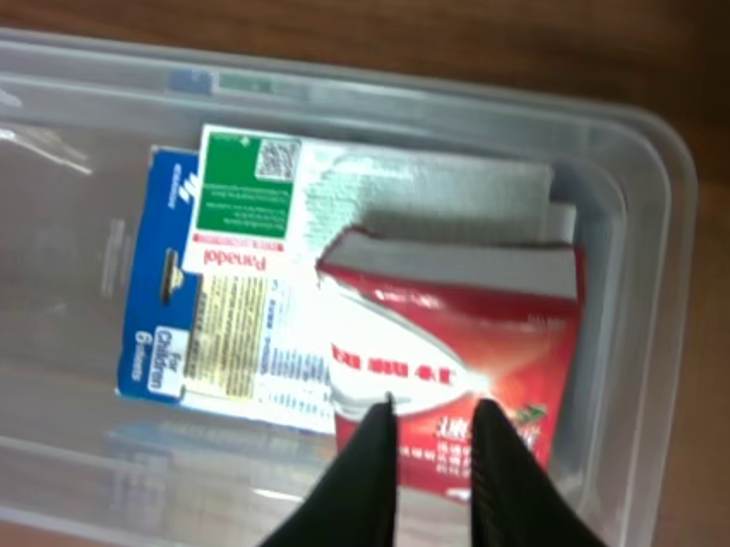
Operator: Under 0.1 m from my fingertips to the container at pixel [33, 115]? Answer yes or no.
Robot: No.
